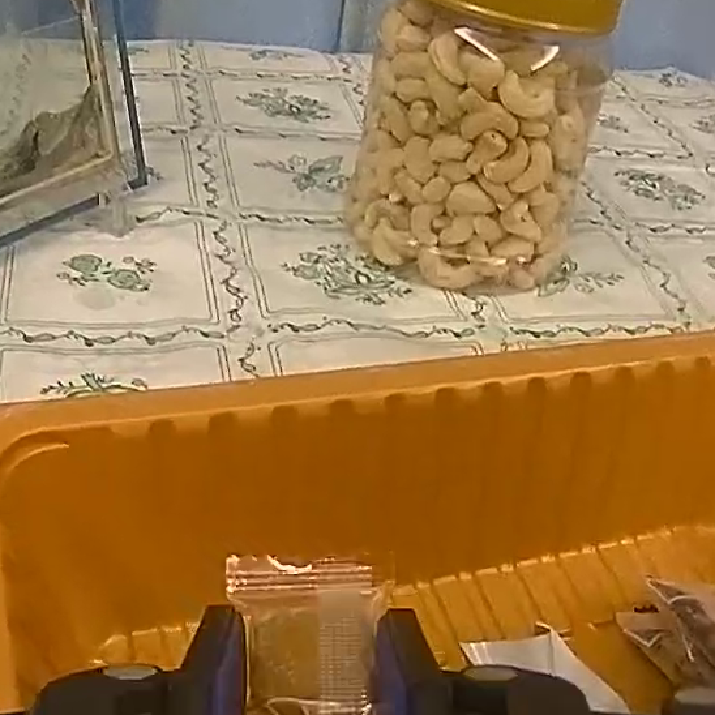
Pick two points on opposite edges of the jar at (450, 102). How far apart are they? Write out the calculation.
Physical span ~ 9.2 cm
Opposite edges: (369, 84), (591, 133)
Span in the image = sqrt((591 - 369)**2 + (133 - 84)**2) = 227 px
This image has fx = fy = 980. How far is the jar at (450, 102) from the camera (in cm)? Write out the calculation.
Distance = focal length * physical span / span in the image = 980 * 9.2 / 227 = 39.7 cm
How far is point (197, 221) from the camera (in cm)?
41.7
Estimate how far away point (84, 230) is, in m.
0.407
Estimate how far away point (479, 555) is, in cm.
28.7
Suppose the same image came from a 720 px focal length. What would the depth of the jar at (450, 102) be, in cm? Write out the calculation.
Distance = focal length * physical span / span in the image = 720 * 9.2 / 227 = 29.2 cm
